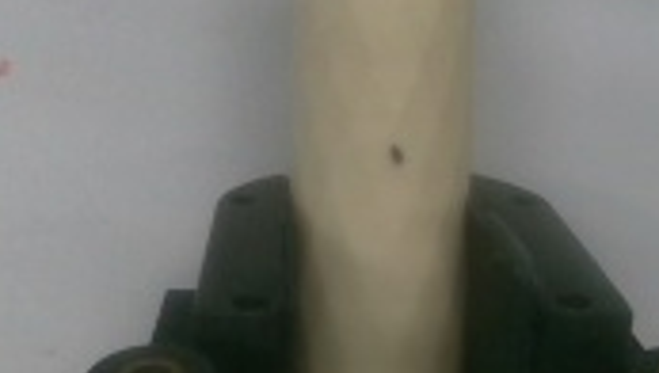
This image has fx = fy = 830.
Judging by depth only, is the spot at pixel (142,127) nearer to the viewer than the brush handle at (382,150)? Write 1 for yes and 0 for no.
0
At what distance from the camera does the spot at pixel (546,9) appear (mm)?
The depth is 130mm.
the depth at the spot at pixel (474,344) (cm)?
8.8cm, roughly.
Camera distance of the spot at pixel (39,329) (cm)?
It's about 11.5cm away.
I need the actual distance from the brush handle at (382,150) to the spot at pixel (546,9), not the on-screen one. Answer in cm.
Somewhere around 5.5cm.
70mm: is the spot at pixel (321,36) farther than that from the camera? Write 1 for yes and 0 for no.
1
